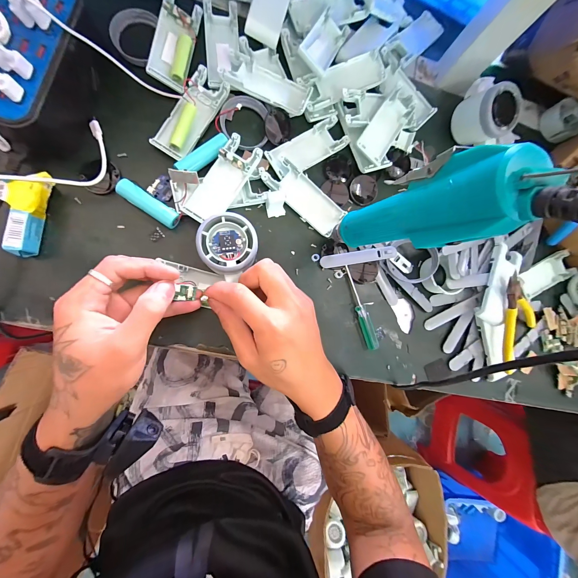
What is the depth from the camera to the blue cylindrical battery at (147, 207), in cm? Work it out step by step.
Edges: (116, 183), (178, 223)
True span across the view: about 8.0 cm
Span in the image = sqrt((178 - 116)^2 + (223 - 183)^2) = 74 px
Focal length: about 260 px
Depth = focal length * true span / span in the image = 260 * 8.0 / 74 = 28.1 cm
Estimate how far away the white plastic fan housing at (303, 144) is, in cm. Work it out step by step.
Edges: (277, 176), (347, 136)
True span across the view: about 9.8 cm
Span in the image = sqrt((347 - 277)^2 + (176 - 136)^2) = 81 px
Depth = focal length * true span / span in the image = 260 * 9.8 / 81 = 31.5 cm
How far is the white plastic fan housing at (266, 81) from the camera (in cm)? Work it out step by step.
Edges: (223, 71), (305, 109)
True span across the view: about 10.5 cm
Span in the image = sqrt((305 - 223)^2 + (109 - 71)^2) = 90 px
Depth = focal length * true span / span in the image = 260 * 10.5 / 90 = 30.3 cm
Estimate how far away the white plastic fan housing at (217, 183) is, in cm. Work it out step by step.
Edges: (239, 135), (185, 214)
True span across the view: about 10.6 cm
Span in the image = sqrt((239 - 185)^2 + (214 - 135)^2) = 96 px
Depth = focal length * true span / span in the image = 260 * 10.6 / 96 = 28.7 cm
